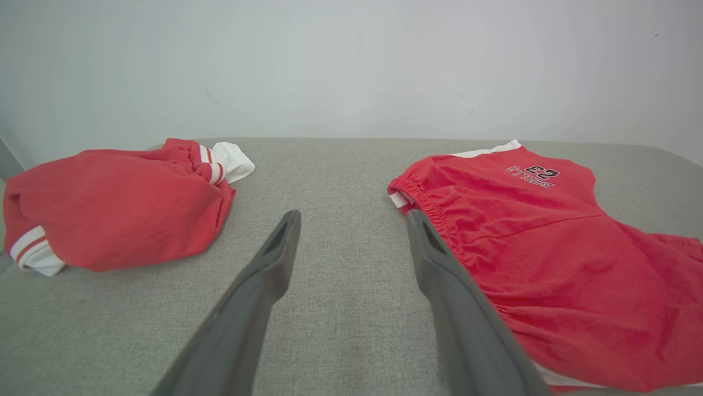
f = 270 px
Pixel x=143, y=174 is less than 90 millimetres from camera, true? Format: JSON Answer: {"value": false}
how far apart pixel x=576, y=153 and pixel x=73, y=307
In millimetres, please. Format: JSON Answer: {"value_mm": 660}
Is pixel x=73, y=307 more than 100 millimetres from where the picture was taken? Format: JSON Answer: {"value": true}
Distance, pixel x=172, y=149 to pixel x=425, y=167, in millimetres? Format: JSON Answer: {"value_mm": 296}
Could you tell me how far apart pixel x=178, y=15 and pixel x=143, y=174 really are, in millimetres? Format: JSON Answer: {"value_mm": 418}
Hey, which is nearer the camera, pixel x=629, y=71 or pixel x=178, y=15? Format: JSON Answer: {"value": "pixel x=178, y=15"}
